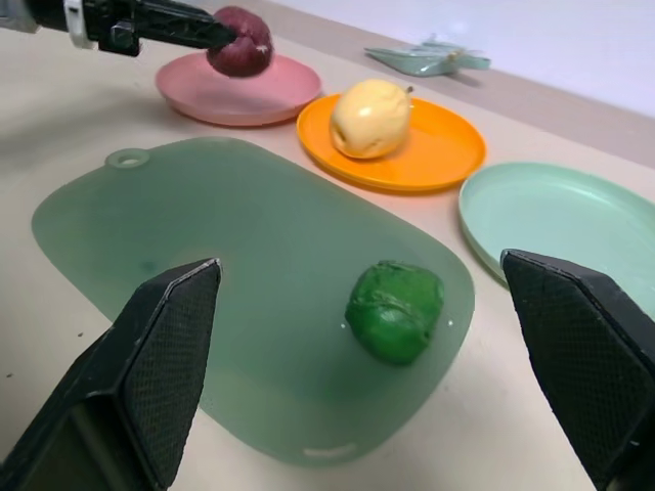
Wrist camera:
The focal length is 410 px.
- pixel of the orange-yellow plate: <436, 153>
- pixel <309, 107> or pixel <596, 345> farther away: Pixel <309, 107>
